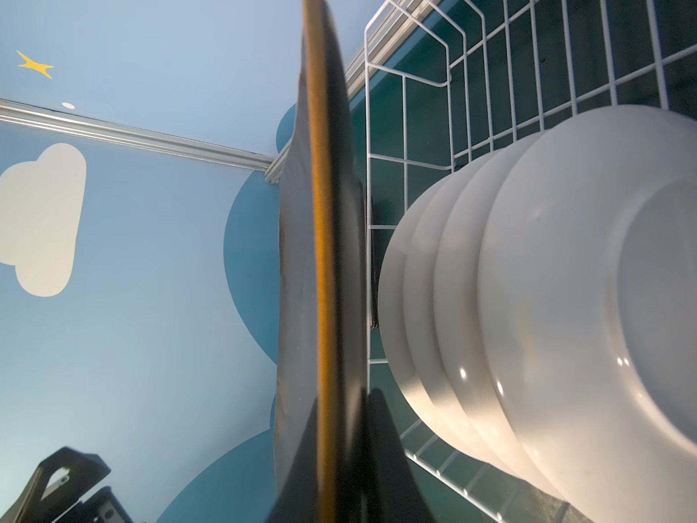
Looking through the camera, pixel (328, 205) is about 6 centimetres away.
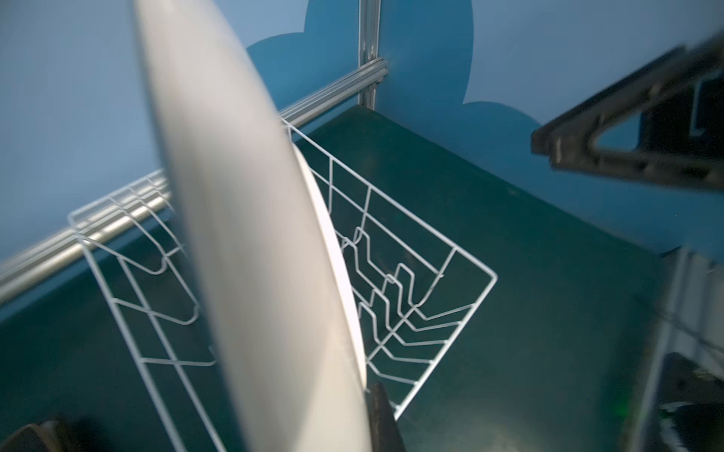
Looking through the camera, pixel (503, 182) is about 54 centimetres away.
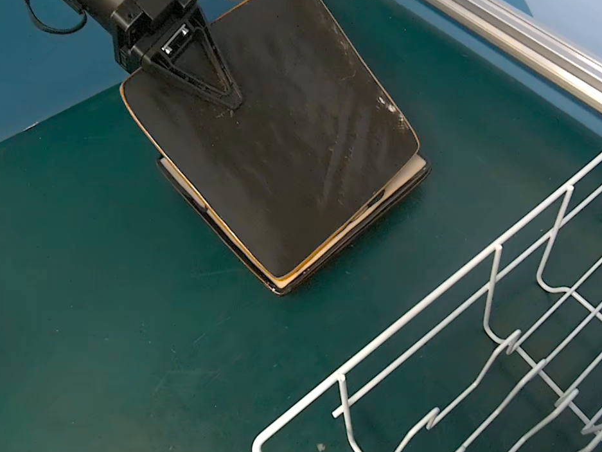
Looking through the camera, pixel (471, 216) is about 43 centimetres away.
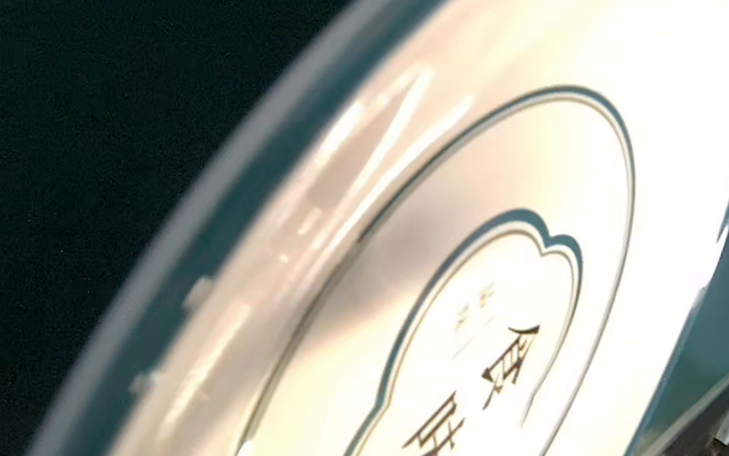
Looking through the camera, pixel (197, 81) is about 7 centimetres away.
